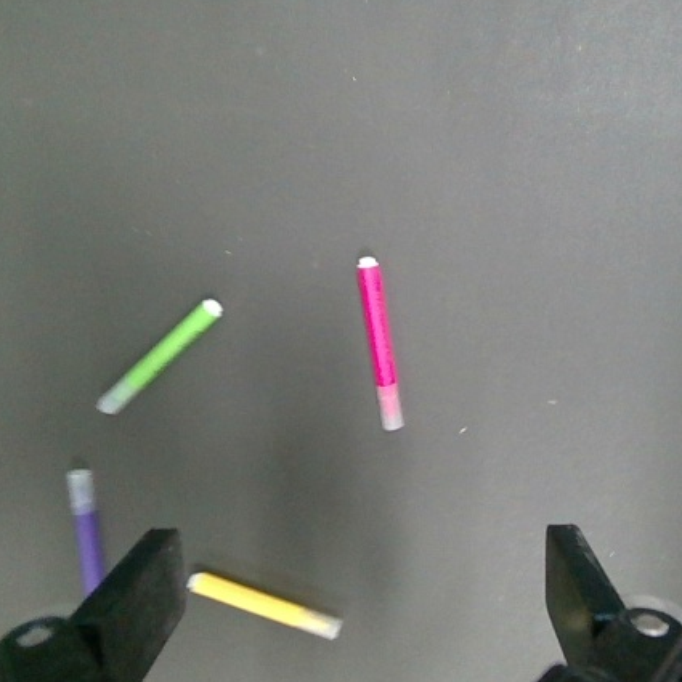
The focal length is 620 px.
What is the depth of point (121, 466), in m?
0.522
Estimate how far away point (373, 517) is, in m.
0.506
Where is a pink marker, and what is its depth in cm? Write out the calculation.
Location: (371, 281)
Endpoints: (366, 256), (393, 429)
Span in the image = √((393 - 366)² + (429 - 256)²) = 175 px
Actual span ≈ 13.6 cm
Depth = focal length · actual span / span in the image = 620 · 13.6 / 175 = 48.2 cm
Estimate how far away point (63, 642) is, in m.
0.103
